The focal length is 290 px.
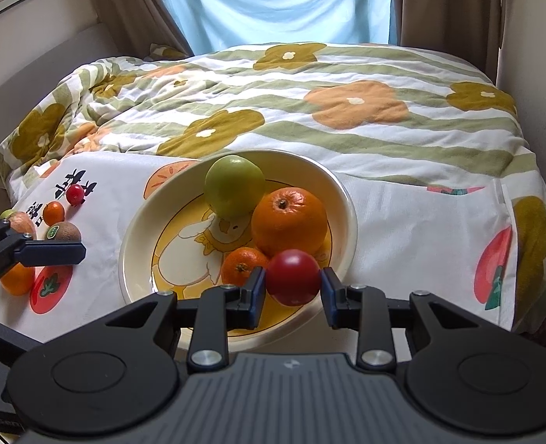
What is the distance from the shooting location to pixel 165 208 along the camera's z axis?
0.273 m

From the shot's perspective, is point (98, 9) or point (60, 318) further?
point (98, 9)

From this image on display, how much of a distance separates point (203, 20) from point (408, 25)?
1113 millimetres

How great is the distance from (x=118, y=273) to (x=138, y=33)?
185.2 centimetres

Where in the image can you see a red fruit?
(293,282)

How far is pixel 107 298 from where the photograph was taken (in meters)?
0.239

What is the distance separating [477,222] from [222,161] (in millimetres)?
228

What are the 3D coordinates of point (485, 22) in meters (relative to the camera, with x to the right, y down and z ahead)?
(0.880, -0.826, 0.740)

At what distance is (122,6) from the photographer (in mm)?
1217

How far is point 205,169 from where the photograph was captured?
0.286 meters

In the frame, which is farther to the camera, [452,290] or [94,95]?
[94,95]

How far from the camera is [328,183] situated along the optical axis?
0.773 ft

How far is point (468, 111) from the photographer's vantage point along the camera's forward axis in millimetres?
587

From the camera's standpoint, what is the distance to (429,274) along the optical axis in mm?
196

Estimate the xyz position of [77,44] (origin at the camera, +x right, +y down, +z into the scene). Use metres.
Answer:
(-1.121, -0.962, 1.117)

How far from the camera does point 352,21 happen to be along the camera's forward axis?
114.0 cm

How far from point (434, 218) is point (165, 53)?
5.772 feet

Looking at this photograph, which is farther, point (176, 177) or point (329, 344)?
point (176, 177)
